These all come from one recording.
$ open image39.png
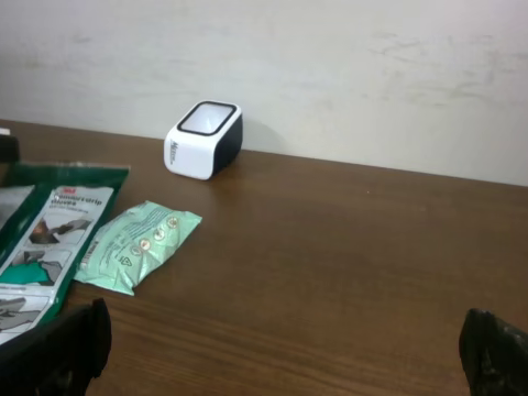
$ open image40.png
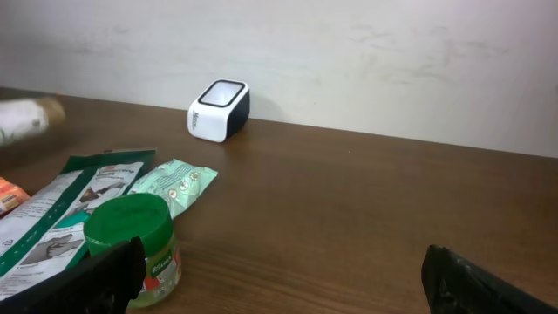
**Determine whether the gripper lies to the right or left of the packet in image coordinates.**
right

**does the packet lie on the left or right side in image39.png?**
left

